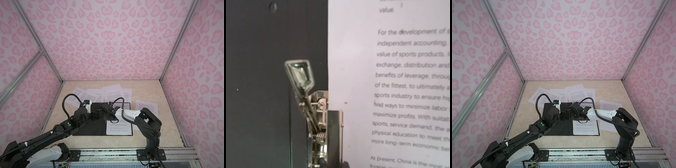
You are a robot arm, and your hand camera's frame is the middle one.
The camera is separated from the spot at (258, 73) by 0.13 m.
Relative to the camera, the spot at (435, 101) sits at a depth of 0.09 m.
From the camera, the spot at (235, 22) is more distant than the spot at (341, 131) by 0.04 m.
From where the picture was taken, the spot at (258, 144) is about 0.13 m away.
Seen from the camera, the spot at (294, 33) lies at a depth of 0.12 m.
The spot at (258, 73) and the spot at (258, 144) sit about 0.07 m from each other.
From where the picture was taken, the spot at (289, 158) is about 0.12 m away.
